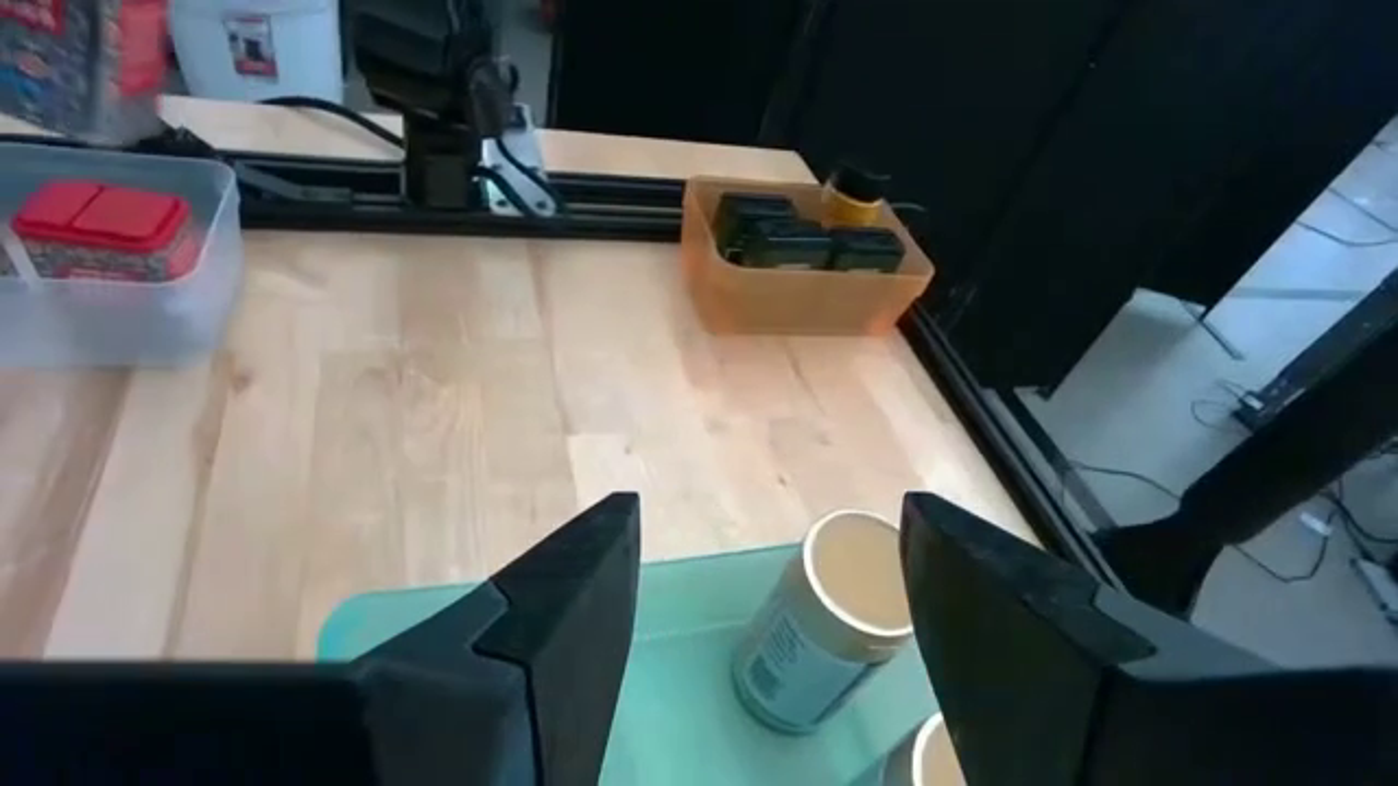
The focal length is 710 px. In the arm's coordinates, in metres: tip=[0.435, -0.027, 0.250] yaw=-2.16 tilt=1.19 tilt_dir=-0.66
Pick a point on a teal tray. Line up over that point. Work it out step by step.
Teal tray: pixel (686, 734)
Where the gripper would land: below the image
Error right in the image ≈ 0.026 m
Error up in the image ≈ 0.070 m
Image right, in the arm's axes = (cos(yaw), sin(yaw)) = (cos(-2.16), sin(-2.16)) = (-0.556, -0.831)
Image up, in the arm's axes = (-sin(yaw), cos(yaw)) = (0.831, -0.556)
Move = error right × image right + error up × image up = 0.026 × (-0.556, -0.831) + 0.070 × (0.831, -0.556) = (0.044, -0.061) m
Target = tip + move = (0.435, -0.027) + (0.044, -0.061) = (0.479, -0.088) m
Length of the move = √(0.044² + (-0.061)²) = 0.075 m
Lined up already (within 0.02 m)? 0.075 ≥ 0.02, so no
